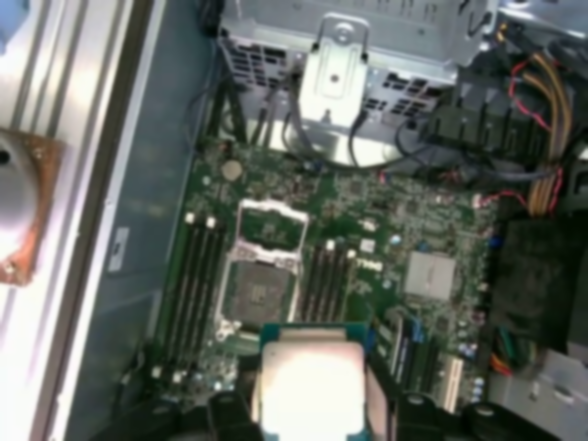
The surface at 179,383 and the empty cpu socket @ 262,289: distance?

Straight-line distance, the surface at 179,383 to the empty cpu socket @ 262,289: 12.0 cm.

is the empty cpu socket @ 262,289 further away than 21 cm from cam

Yes.

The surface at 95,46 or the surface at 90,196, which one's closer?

Of the surface at 90,196 and the surface at 95,46, nearest the camera position is the surface at 90,196.

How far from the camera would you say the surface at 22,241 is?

In camera coordinates, the surface at 22,241 has a depth of 36.5 cm.

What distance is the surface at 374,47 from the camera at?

From the viewpoint of this photo, the surface at 374,47 is 28.5 cm away.

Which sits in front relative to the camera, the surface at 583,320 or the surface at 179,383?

Of the surface at 583,320 and the surface at 179,383, the shallower in depth is the surface at 583,320.

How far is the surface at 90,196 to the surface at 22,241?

The Euclidean distance from the surface at 90,196 to the surface at 22,241 measures 22.4 cm.

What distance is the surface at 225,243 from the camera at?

Looking through the camera, the surface at 225,243 is about 35.7 cm away.

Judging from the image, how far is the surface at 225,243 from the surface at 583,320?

distance from the surface at 225,243 to the surface at 583,320 is roughly 28.6 cm

